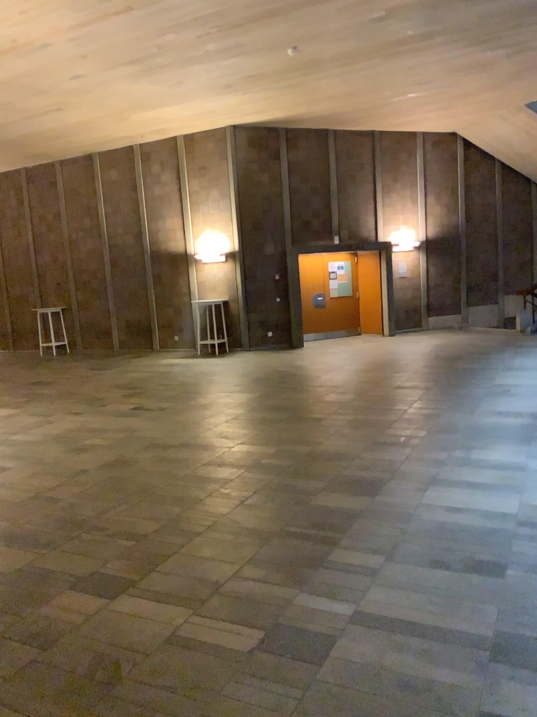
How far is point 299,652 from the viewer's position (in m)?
2.44

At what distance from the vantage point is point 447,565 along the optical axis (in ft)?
10.0

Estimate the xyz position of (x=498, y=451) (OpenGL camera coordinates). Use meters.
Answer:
(1.88, -0.82, -4.83)

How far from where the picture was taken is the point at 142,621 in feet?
9.00

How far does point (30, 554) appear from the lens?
3.50m

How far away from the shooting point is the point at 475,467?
4.48 meters

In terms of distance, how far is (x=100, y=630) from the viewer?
2.70 metres

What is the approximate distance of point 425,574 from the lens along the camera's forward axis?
2.98m

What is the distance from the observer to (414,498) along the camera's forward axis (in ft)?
13.0

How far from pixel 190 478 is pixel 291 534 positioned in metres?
1.36

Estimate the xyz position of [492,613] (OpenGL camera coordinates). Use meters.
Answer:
(0.99, -1.16, -2.61)

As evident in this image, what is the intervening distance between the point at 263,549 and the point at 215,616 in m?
0.69

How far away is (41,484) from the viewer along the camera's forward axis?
4777 mm

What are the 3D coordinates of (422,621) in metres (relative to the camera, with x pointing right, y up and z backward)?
(0.68, -1.18, -2.59)

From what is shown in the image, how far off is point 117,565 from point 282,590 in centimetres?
98
